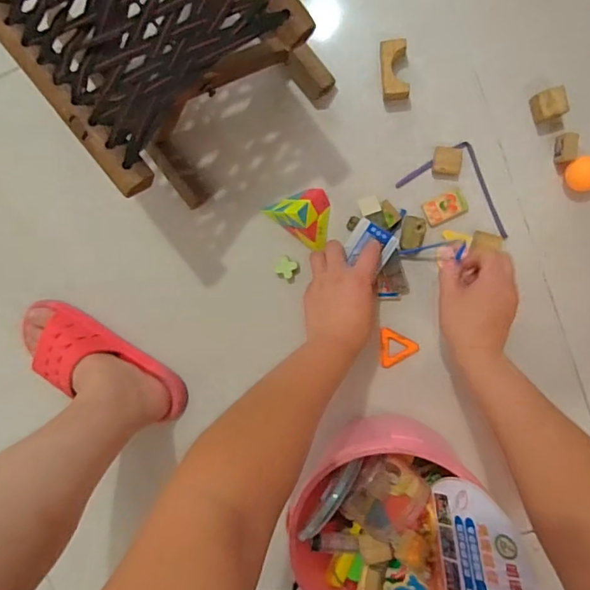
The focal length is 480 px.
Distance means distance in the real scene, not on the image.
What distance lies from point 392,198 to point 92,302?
1.418 feet

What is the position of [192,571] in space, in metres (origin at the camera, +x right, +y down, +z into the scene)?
(-0.052, 0.141, 0.251)

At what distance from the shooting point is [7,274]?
666mm

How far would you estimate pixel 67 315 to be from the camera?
2.122 ft

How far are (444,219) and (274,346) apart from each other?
0.889ft

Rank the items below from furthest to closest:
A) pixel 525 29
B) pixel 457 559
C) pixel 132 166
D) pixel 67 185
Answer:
pixel 67 185, pixel 525 29, pixel 457 559, pixel 132 166

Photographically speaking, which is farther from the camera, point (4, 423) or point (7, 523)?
point (4, 423)

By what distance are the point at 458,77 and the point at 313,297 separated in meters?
0.32

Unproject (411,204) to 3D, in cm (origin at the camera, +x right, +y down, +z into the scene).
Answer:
(14.5, -11.4, 58.7)

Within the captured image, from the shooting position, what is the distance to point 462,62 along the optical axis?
56.0cm

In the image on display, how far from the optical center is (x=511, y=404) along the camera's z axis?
41.3 cm

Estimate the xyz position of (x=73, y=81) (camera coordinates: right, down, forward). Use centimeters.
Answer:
(-20.0, -19.3, 43.4)

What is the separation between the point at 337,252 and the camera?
1.792ft

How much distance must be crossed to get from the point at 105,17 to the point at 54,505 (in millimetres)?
426

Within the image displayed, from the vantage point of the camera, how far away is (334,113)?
0.59m

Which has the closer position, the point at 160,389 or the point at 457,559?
the point at 457,559

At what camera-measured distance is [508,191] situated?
0.57 m

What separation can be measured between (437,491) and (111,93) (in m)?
0.51

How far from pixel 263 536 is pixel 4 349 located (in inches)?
21.84

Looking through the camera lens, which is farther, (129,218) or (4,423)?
(4,423)

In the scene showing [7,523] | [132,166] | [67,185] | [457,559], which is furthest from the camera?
[67,185]

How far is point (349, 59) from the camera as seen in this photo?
0.57 m

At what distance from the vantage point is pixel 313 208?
0.56 metres
